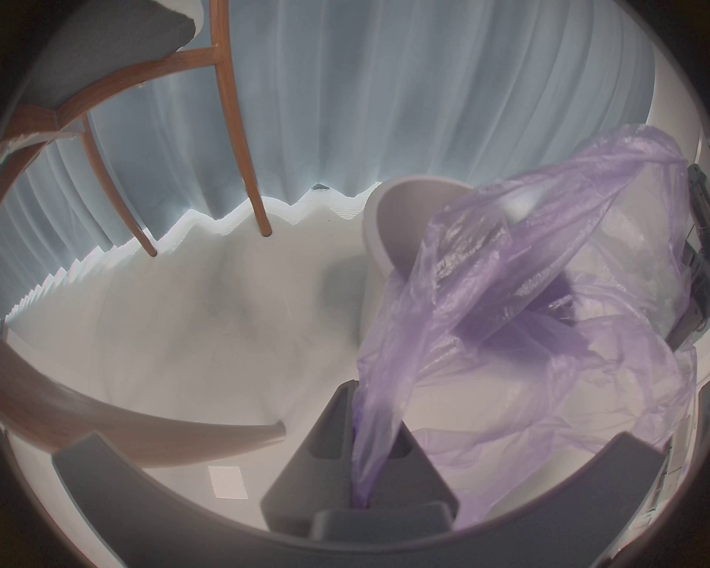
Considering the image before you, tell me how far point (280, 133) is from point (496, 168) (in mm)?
751

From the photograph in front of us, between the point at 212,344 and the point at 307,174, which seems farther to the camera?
the point at 307,174

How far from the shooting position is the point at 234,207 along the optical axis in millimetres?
450

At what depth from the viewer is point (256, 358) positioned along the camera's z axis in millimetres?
289

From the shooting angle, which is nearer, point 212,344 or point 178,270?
point 212,344

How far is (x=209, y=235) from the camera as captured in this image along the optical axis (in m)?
0.437

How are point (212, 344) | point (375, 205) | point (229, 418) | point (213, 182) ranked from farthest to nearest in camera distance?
point (213, 182) → point (212, 344) → point (229, 418) → point (375, 205)

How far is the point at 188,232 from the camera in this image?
17.21 inches

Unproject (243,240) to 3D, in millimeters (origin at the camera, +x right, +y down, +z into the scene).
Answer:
(-278, -112, 437)

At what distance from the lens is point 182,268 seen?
1.221ft

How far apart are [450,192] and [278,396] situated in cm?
37.8

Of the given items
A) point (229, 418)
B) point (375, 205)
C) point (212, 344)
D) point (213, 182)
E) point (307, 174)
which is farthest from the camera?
point (307, 174)

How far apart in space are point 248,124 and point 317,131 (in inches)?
6.73

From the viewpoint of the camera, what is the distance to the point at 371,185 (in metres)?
0.576

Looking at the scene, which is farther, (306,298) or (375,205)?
(306,298)

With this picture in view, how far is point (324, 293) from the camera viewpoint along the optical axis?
1.238 feet

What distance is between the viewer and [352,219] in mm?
516

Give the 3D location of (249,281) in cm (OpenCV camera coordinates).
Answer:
(-22.1, -0.7, 37.4)

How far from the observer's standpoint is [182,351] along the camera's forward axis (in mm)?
271

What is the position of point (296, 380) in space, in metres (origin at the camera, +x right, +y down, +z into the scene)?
(-0.091, 0.151, 0.278)

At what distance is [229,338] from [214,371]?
0.207 feet

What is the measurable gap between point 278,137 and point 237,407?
1.705 ft

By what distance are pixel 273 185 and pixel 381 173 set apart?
33.4 cm
